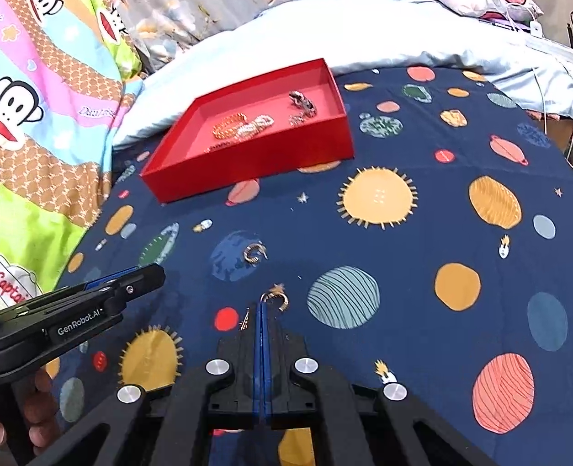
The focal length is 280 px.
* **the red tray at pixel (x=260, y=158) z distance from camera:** 28.3 cm.
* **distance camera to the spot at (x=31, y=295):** 32.2 cm.
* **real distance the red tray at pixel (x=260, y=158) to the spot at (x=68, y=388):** 31.6 cm.
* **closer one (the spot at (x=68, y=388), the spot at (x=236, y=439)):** The spot at (x=236, y=439).
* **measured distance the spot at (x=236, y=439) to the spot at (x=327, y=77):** 46.5 cm.
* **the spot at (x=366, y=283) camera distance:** 19.0 cm.
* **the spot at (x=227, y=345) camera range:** 9.1 cm.
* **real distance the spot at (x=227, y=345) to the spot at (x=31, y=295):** 47.1 cm.
